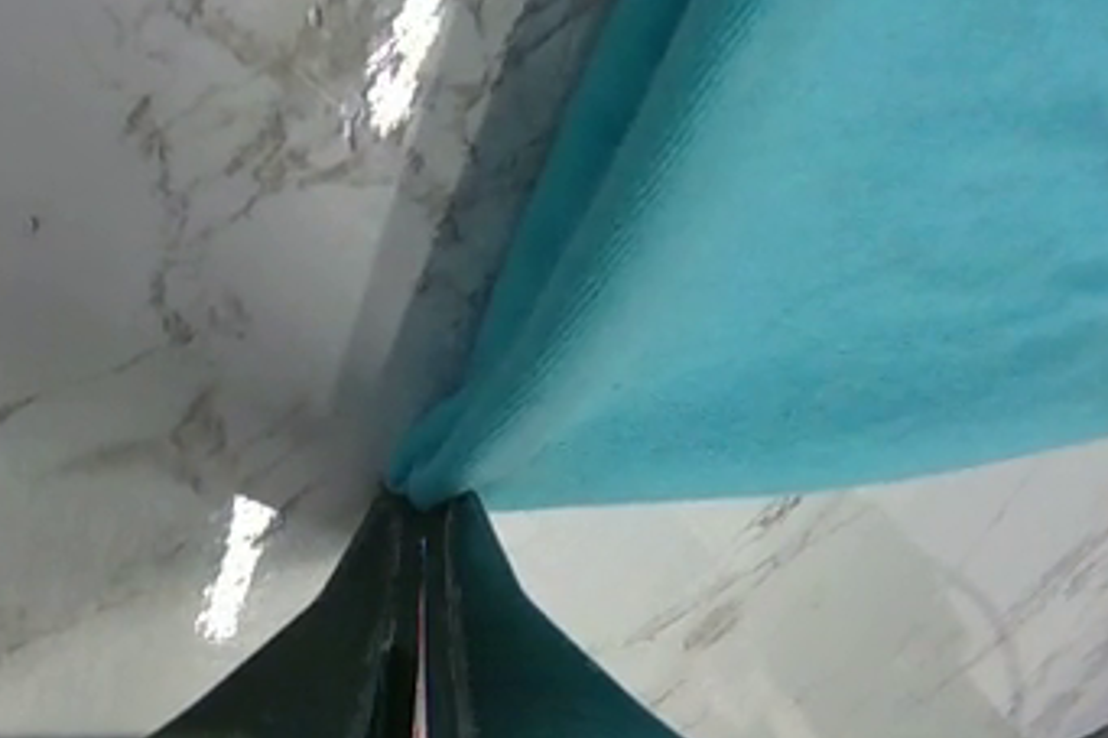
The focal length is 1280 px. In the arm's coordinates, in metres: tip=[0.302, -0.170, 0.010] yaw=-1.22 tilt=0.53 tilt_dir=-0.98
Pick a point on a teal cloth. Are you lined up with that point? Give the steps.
Teal cloth: at (1025, 43)
Going straight down, the gripper lands at: (408, 503)
Error right in the image ≈ 0.080 m
Error up in the image ≈ 0.041 m
Image right, in the arm's axes = (cos(yaw), sin(yaw)) = (cos(-1.22), sin(-1.22)) = (0.344, -0.939)
Image up, in the arm's axes = (-sin(yaw), cos(yaw)) = (0.939, 0.344)
Move = error right × image right + error up × image up = 0.080 × (0.344, -0.939) + 0.041 × (0.939, 0.344) = (0.066, -0.061) m
Target = tip + move = (0.302, -0.170) + (0.066, -0.061) = (0.368, -0.231) m
Distance to move = √(0.066² + (-0.061)²) = 0.090 m
Lined up (within 0.02 m)? 0.090 ≥ 0.02, so no
